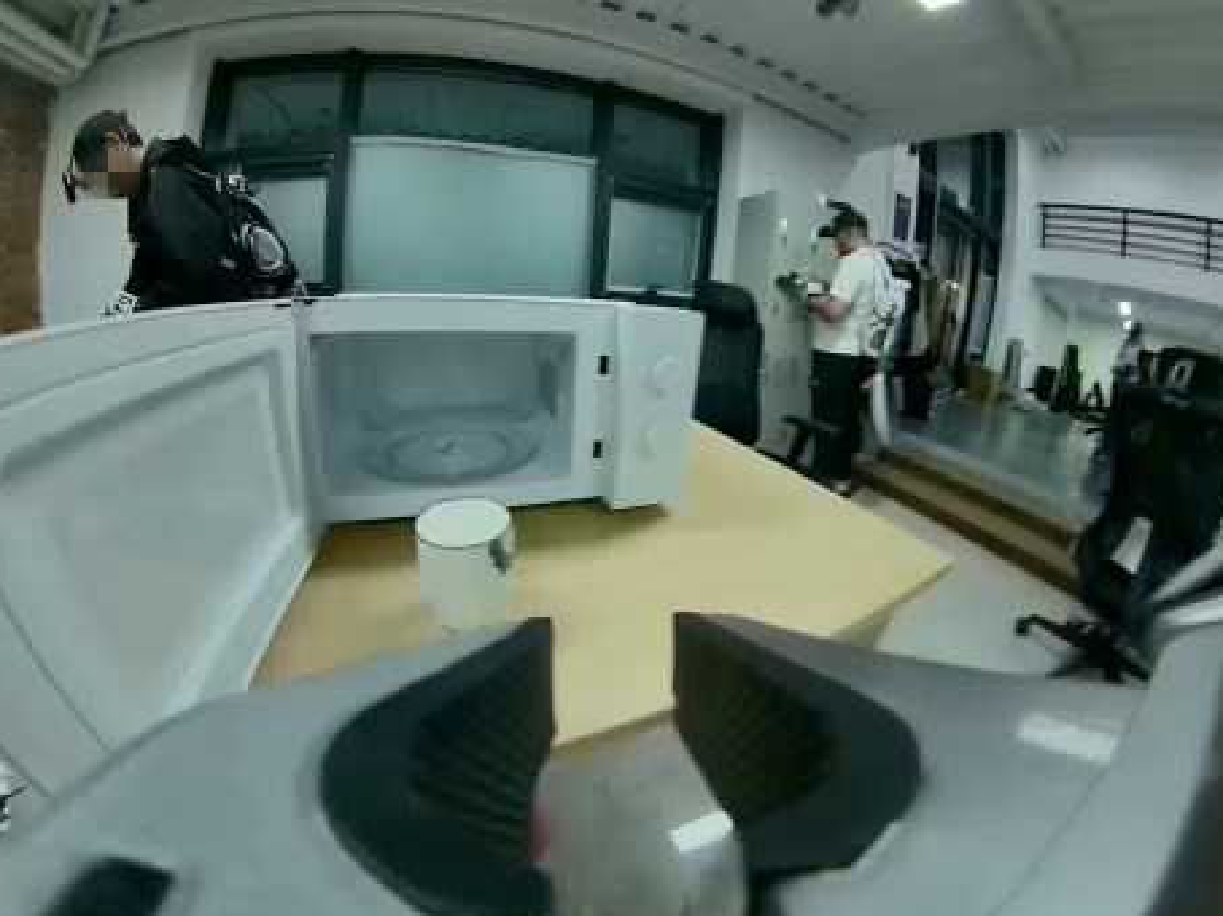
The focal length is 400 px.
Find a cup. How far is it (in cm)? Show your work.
Location: (464, 561)
Edges: (418, 564), (510, 564)
Span in the image = 510 − 418 = 92 px
True span ≈ 7.1 cm
Distance from the camera = focal length × true span / span in the image = 400 × 7.1 / 92 = 30.9 cm
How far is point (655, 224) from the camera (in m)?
2.750
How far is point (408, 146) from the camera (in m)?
2.054
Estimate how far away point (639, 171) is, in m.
2.593
